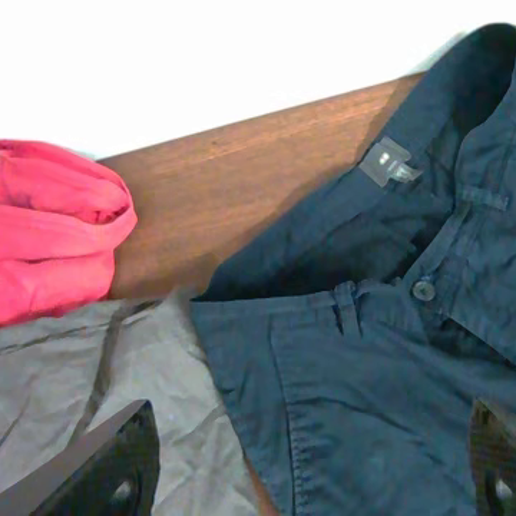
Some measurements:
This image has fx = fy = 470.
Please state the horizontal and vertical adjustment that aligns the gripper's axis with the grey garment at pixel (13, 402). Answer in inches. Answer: left by 8.9 / down by 7.0
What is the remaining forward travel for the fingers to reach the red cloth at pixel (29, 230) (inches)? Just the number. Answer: 11.5
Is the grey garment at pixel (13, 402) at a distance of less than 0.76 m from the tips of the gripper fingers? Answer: Yes
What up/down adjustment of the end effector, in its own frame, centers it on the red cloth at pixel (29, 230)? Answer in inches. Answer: down by 3.1
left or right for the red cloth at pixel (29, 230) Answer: left
